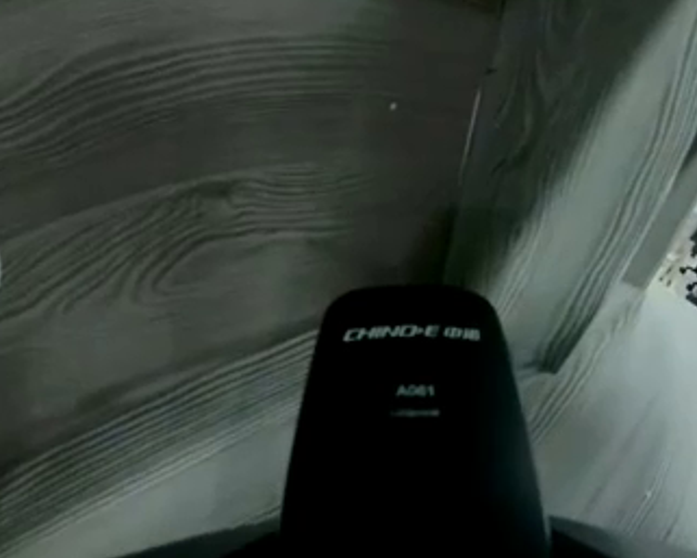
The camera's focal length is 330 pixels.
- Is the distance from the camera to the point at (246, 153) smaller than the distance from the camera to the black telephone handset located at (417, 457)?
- nope
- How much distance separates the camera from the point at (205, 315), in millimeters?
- roughly 191 millimeters
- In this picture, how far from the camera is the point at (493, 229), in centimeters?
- roughly 21.7 centimeters
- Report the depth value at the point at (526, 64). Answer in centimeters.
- roughly 16.9 centimeters
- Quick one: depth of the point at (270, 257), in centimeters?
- roughly 19.7 centimeters
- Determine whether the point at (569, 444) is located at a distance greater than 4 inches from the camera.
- yep
